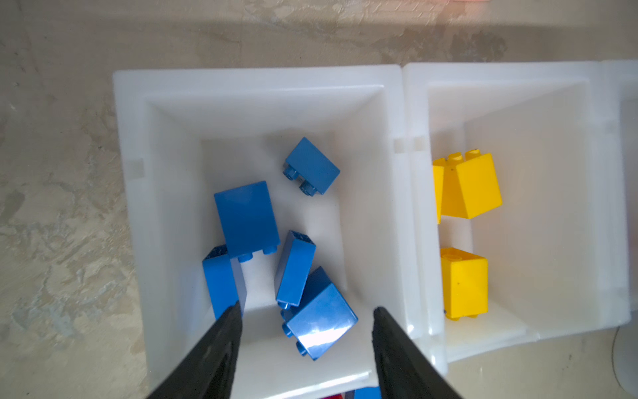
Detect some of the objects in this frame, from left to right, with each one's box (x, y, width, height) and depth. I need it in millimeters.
white plastic bin: [114, 66, 333, 333], 155 mm
blue toy brick: [202, 245, 45, 74], 135 mm
blue toy brick: [214, 181, 66, 81], 136 mm
blue toy brick: [274, 230, 42, 79], 142 mm
blue toy brick: [281, 267, 77, 93], 145 mm
blue toy brick: [283, 137, 57, 59], 143 mm
white plastic bin: [404, 62, 226, 299], 144 mm
yellow toy brick: [433, 159, 13, 65], 156 mm
yellow toy brick: [441, 248, 47, 73], 162 mm
yellow toy brick: [441, 149, 61, 69], 163 mm

